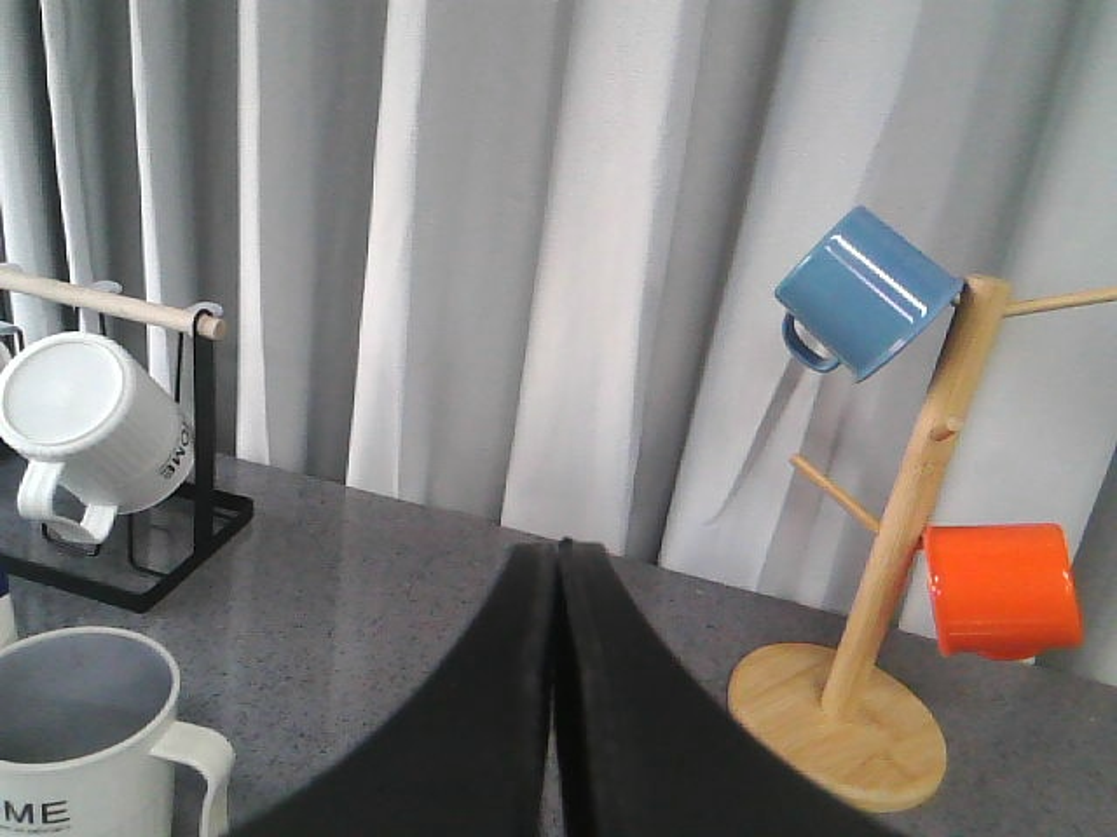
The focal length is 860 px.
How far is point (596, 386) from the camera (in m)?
0.641
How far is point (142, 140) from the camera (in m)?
0.652
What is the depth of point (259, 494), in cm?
68.6
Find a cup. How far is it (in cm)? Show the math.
Position in the image: (863, 292)
Edge pixels: (811, 251), (905, 345)
Size in pixels = √((905 − 811)² + (345 − 251)²) = 133 px
Physical size ≈ 6.6 cm
Depth = focal length × physical size / size in pixels = 860 × 6.6 / 133 = 42.7 cm
